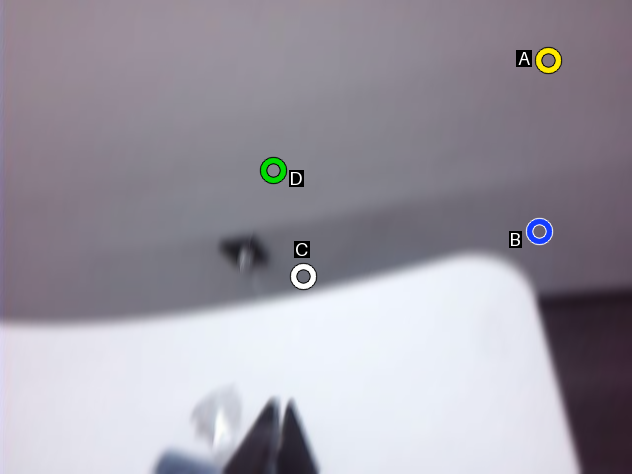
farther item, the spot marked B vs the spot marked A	spot marked B
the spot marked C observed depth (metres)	1.025
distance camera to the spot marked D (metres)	0.771
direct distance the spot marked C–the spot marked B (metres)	0.494
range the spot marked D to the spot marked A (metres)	0.436
